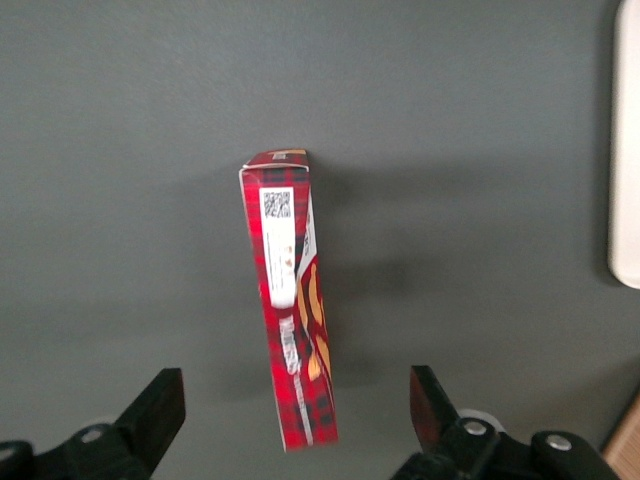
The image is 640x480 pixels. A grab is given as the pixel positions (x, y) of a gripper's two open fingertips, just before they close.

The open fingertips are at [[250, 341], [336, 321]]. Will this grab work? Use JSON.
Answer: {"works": true}

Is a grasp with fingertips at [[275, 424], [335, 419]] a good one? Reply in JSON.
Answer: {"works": false, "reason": "off_balance"}

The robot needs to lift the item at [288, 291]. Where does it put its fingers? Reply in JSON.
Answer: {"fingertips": [[254, 313], [323, 306]]}

